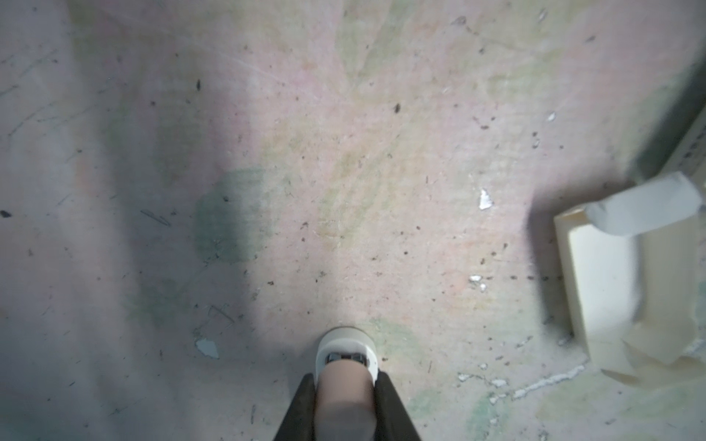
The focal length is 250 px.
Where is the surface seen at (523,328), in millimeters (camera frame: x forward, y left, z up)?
(105, -77, -35)

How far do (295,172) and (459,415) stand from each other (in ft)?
0.43

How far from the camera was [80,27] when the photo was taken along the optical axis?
8.3 cm

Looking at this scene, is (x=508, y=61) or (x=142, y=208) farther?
(x=142, y=208)

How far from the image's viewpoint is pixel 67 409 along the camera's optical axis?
140 mm

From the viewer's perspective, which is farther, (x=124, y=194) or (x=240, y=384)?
(x=240, y=384)

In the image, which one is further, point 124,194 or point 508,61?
point 124,194

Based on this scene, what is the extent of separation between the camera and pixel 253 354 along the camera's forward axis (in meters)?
0.12

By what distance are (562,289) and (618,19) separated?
0.08m

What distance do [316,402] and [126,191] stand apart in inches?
4.16

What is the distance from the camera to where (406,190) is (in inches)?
3.62

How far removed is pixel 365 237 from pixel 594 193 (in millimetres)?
83

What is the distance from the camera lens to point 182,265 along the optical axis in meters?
0.11

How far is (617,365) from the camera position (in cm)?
9.2

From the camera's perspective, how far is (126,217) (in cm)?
10.3

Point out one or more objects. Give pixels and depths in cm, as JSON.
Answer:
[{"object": "tray", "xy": [607, 282], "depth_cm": 9.6}, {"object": "small pinkish cylinder", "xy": [344, 385], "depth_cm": 8.3}]

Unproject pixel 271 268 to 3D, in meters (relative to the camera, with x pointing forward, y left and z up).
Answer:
(0.105, 0.030, -0.011)

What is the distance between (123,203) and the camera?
0.331 ft
